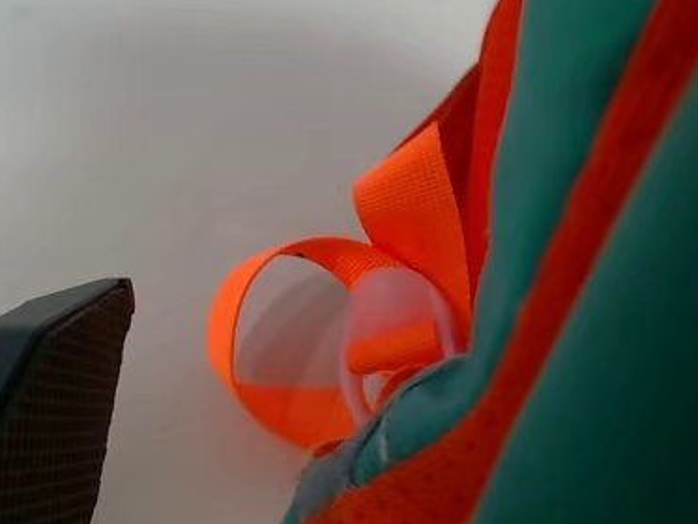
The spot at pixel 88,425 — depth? 3.3 inches.
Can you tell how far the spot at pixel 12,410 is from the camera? 2.6 inches.
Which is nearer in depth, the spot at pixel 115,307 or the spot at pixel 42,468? The spot at pixel 42,468.
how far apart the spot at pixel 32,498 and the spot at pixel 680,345 2.2 inches.
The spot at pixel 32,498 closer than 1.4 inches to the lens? No.
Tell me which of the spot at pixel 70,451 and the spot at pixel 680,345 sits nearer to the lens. The spot at pixel 680,345.
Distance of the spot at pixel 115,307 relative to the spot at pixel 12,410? 1.2 inches.
